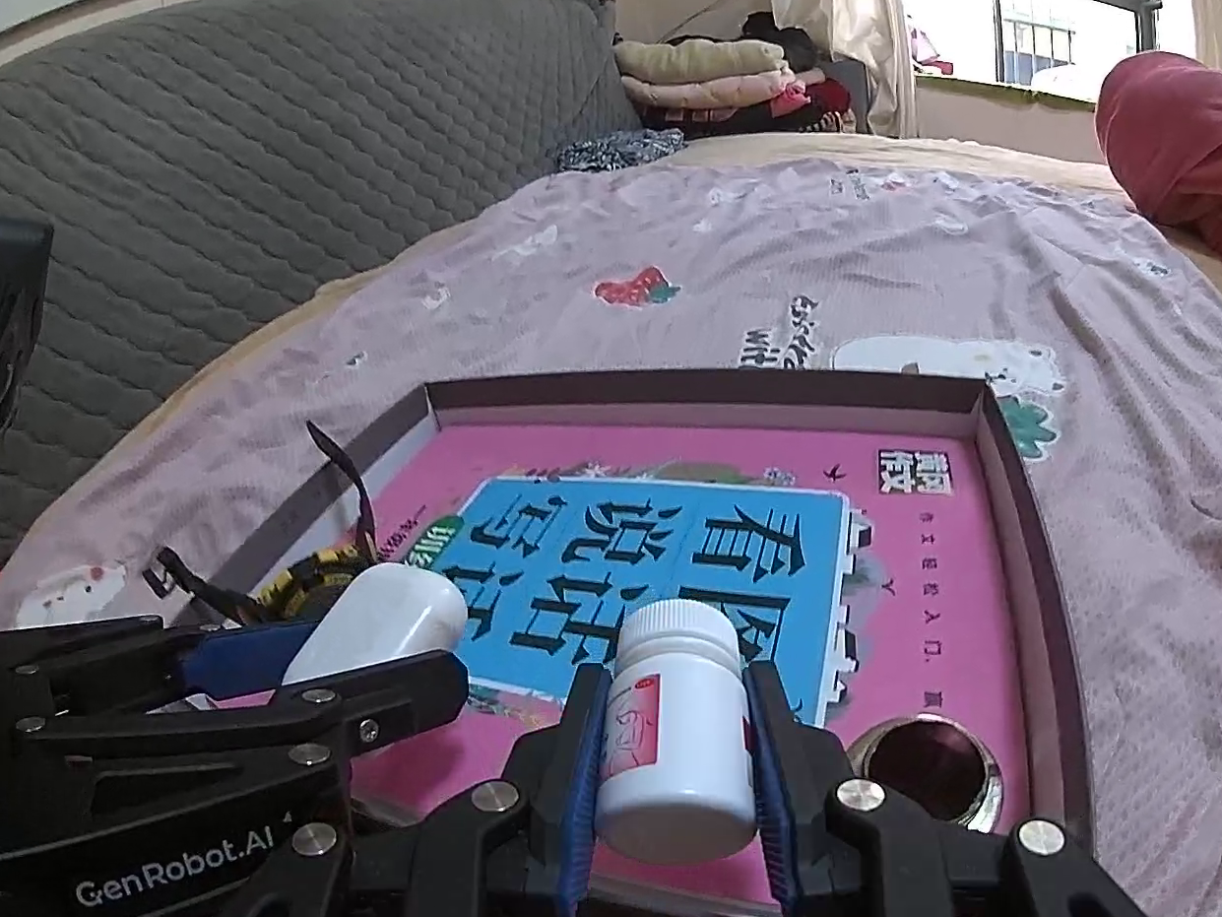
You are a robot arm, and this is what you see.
the white pill bottle est. width: 24 mm
deeper object, the grey headboard vs the white pill bottle: the grey headboard
camera depth of the small metal jar: 108 mm
the white pill bottle at column 676, row 728 distance from the grey headboard at column 242, row 160: 908 mm
